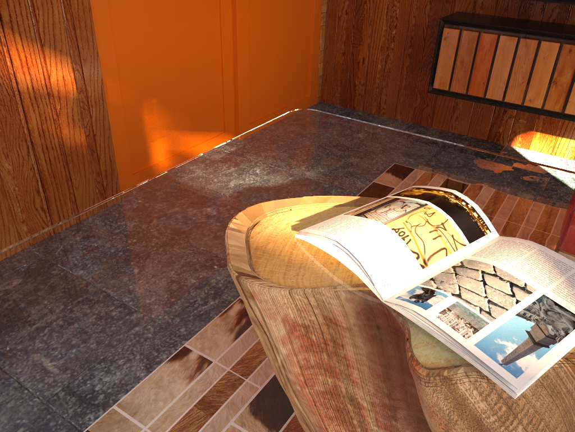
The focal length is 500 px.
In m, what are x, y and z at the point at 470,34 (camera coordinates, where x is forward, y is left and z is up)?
(2.50, -0.92, 0.91)

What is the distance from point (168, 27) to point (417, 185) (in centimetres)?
164

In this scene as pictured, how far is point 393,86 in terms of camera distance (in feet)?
10.4

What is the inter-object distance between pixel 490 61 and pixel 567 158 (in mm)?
766

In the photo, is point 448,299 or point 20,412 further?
point 448,299

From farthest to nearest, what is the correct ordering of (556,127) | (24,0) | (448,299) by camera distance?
(556,127)
(24,0)
(448,299)

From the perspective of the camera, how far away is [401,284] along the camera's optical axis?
753 millimetres

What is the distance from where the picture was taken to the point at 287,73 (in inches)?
121

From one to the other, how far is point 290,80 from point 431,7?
0.92 m

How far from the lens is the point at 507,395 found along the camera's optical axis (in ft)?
1.94

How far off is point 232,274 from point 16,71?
1.33 meters

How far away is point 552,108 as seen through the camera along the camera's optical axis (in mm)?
2438

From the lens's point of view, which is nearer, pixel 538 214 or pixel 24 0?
pixel 538 214

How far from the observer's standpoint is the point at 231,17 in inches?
99.3

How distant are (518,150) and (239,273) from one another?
257 cm

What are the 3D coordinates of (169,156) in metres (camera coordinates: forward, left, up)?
(2.47, 0.59, 0.30)

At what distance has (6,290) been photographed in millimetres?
726

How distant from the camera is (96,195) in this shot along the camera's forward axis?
2.09 meters

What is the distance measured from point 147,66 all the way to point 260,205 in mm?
1483

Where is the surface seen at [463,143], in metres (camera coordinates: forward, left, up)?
(2.94, -1.04, 0.43)

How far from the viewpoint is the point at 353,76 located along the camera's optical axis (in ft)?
10.8

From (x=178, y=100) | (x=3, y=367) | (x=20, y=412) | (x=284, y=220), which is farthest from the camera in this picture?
(x=178, y=100)
